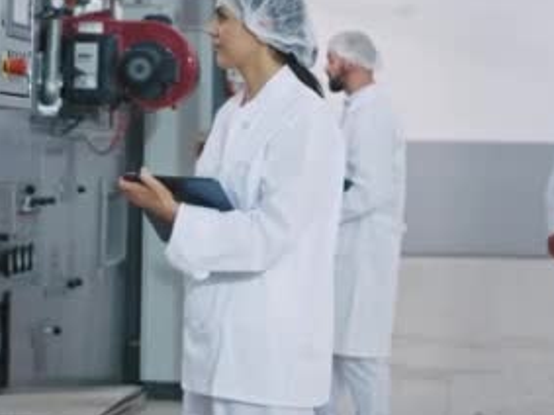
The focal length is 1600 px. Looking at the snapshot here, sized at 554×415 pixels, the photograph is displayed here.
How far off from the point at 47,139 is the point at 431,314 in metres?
6.34

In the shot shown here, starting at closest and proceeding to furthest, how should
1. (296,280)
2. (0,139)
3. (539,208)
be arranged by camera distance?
(296,280)
(0,139)
(539,208)

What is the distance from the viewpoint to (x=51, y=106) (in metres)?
5.09

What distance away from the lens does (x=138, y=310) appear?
22.0 feet

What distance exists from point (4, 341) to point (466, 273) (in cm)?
1033

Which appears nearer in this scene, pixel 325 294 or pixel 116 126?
pixel 325 294

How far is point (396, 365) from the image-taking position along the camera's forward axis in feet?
27.9

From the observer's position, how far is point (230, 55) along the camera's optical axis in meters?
3.23

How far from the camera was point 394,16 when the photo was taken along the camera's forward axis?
16.6 m

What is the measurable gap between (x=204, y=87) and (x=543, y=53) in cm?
1040

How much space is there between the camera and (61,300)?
547 centimetres

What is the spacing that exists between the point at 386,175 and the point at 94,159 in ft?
3.74

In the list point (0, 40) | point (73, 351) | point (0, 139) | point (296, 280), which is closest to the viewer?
point (296, 280)

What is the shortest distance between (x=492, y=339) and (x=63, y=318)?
4673 mm

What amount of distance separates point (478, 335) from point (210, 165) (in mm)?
6850

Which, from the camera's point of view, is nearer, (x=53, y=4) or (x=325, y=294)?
(x=325, y=294)

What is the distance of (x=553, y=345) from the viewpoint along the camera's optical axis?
9468 mm

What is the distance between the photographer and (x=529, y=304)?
11989 mm

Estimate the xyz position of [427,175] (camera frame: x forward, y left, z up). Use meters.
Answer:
(16.73, -1.56, 0.34)

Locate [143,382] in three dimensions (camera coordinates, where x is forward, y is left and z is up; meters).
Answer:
(6.71, 0.56, -0.73)

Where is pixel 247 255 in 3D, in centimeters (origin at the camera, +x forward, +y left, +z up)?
(297, 5, -9)

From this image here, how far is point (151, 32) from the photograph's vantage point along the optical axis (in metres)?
5.73

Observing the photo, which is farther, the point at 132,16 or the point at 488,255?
the point at 488,255
